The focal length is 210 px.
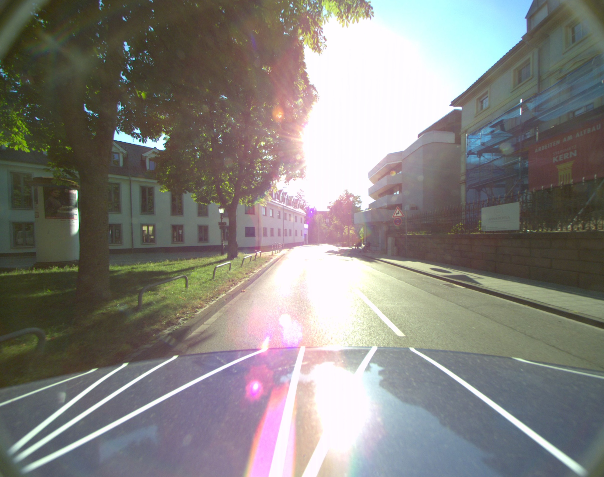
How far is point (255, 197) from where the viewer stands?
1652 centimetres

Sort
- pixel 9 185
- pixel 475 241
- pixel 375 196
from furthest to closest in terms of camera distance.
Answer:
pixel 375 196 > pixel 9 185 > pixel 475 241

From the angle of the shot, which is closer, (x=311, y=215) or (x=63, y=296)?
(x=63, y=296)

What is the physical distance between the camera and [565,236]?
5.81 metres

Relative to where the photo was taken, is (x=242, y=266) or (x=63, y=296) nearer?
(x=63, y=296)

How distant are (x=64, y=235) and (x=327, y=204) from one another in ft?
111

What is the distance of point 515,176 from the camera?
9.72 metres

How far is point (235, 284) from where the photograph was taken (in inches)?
274

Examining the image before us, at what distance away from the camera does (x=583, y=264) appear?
18.1 feet

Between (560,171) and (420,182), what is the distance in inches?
679

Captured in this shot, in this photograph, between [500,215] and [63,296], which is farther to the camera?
[500,215]

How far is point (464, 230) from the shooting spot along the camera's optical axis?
394 inches

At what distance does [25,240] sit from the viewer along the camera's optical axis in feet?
52.6

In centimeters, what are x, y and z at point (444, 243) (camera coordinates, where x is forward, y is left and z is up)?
(1104, -734, -13)

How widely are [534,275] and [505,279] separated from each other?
732 millimetres

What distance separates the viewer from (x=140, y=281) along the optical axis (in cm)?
690

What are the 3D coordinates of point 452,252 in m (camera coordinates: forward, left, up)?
(10.40, -7.31, -0.58)

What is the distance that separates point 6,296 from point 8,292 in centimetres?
38

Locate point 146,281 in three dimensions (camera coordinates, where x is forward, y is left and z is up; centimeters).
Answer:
(688, 509, -133)

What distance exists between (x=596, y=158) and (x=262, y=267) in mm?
13297

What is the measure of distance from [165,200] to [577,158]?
89.8ft

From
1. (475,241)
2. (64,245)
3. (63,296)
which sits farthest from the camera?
(64,245)

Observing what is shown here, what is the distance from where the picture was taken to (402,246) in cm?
1574
